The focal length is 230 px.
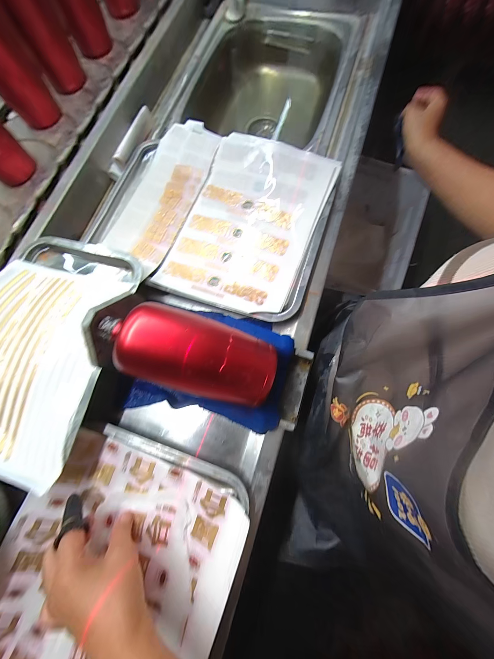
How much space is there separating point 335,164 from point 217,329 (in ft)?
1.18

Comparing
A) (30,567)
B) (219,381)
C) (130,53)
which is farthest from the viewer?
(130,53)

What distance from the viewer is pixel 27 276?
345 millimetres

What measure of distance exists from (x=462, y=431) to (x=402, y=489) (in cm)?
6.5

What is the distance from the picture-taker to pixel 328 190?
1.255ft

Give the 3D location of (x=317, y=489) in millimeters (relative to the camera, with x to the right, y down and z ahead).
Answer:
(96, 217, 316)

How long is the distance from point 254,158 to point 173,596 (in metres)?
0.63

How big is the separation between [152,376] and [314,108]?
32.53 inches

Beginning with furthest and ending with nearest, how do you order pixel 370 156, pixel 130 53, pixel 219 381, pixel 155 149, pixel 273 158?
1. pixel 370 156
2. pixel 130 53
3. pixel 155 149
4. pixel 273 158
5. pixel 219 381

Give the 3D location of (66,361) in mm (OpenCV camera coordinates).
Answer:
(-240, 42, 307)

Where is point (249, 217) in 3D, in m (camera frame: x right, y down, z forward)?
(0.004, -0.192, 0.398)

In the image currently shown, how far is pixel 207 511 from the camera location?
28.8 centimetres

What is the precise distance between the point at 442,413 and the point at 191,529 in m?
0.31

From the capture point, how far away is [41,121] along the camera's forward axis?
45.9 centimetres

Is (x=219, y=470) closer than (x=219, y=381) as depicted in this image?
No

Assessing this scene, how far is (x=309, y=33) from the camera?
533 mm

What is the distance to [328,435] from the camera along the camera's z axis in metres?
0.30

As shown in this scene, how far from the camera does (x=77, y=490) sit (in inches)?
11.91

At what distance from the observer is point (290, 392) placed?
1.022 feet

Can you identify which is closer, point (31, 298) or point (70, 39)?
point (31, 298)

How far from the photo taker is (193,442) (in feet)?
1.05

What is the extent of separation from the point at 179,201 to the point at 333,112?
13.93 inches

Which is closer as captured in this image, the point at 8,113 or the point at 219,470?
the point at 219,470
